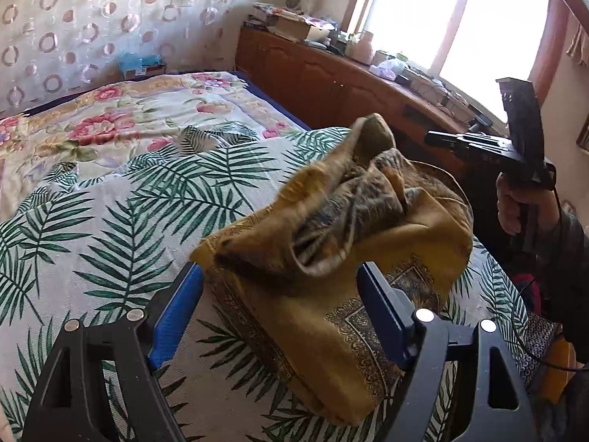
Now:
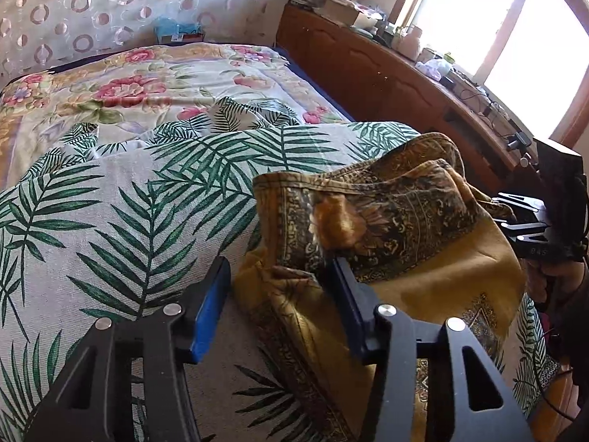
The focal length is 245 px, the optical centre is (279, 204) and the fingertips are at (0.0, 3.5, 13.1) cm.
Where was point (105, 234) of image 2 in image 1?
[100, 238]
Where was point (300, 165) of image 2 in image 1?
[242, 175]
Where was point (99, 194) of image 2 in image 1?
[92, 212]
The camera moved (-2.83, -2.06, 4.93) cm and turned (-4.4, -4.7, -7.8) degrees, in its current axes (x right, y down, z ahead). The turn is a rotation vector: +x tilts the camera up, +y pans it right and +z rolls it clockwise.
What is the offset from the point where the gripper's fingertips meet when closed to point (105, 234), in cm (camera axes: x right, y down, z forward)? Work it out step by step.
In image 1: (100, 238)
Lens distortion: too large to triangulate
Depth by eye: about 11.3 cm
Right of the camera: about -9.9 cm
Down from the camera: about 1.7 cm
Offset = (right, down, depth) - fingertips = (-9.9, 1.7, 11.3) - (0.0, 3.5, 13.1) = (-9.9, -1.8, -1.8) cm
Would closing now pinch that exact spot? no
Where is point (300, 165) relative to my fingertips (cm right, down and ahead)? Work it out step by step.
In image 1: (242, 175)
Lens distortion: small
Corrected for the turn = (242, 175) rotated by (4.4, 4.7, 7.8) degrees = (268, 153)
Disparity in x = 268 - 300 = -32 px
Pixels from centre = 268 - 279 = -11 px
Depth = (focal length * move right - pixels from centre * move ahead) / disparity = (245 * (-2.83) - (-11) * 4.93) / (-32) = (-693.35 - (-54.23)) / (-32) = -639.12 / (-32) = 20.0 cm
Right of the camera = (x - centre x) * depth / focal length = (300 - 279) * 20.0 / 245 = 1.7 cm
Down from the camera = (y - centre y) * depth / focal length = (165 - 204) * 20.0 / 245 = -3.2 cm
Offset = (right, down, depth) - fingertips = (1.7, -3.2, 20.0) - (0.0, 3.5, 13.1) = (1.7, -6.7, 6.9) cm
Would closing now pinch that exact spot? no
